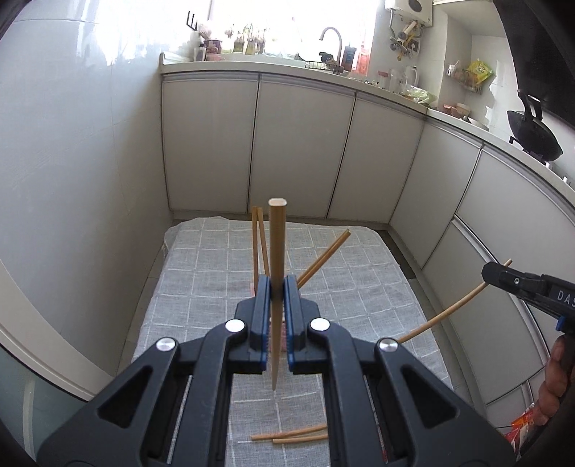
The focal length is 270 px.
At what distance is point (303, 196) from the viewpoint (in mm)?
1005

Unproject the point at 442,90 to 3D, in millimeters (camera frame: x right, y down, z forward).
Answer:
(948, -840, 912)

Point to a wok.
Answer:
(537,133)

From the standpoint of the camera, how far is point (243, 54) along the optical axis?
0.970m

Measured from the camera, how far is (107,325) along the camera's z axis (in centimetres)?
42.7

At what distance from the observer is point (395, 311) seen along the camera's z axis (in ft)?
1.425

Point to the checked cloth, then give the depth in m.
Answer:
[359,306], 0.441 m

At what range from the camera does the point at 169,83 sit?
61.5cm

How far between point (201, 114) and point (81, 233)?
60.0cm

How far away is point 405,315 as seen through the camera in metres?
0.426

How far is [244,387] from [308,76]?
90.8 cm

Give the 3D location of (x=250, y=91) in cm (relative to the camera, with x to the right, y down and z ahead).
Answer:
(-12.9, -51.5, 69.8)

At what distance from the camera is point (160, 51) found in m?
0.510

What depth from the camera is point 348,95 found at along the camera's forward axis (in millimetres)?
748

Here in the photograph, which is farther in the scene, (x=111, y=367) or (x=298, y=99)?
(x=298, y=99)

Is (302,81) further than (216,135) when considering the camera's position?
No

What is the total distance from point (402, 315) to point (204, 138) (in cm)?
86.5

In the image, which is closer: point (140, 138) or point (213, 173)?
point (140, 138)

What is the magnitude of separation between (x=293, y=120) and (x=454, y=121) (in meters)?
0.673

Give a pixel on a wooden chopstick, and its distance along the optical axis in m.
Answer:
[276,251], 0.100 m
